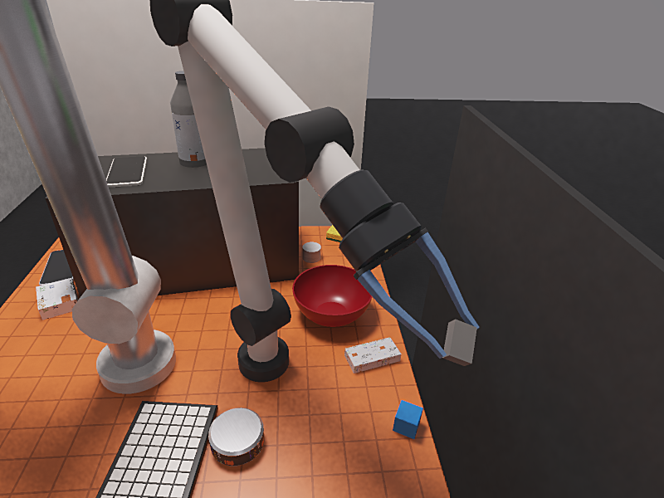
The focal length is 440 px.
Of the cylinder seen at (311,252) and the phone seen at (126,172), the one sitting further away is the cylinder.
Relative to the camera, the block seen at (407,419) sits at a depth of 713 millimeters.
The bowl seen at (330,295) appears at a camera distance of 1015 millimeters.
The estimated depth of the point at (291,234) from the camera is 1003 millimeters.
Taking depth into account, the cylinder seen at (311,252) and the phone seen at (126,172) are 460 millimeters apart.
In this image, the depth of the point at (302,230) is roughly 1274 millimeters.
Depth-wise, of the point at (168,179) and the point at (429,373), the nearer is the point at (168,179).
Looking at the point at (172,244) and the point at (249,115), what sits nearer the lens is the point at (172,244).
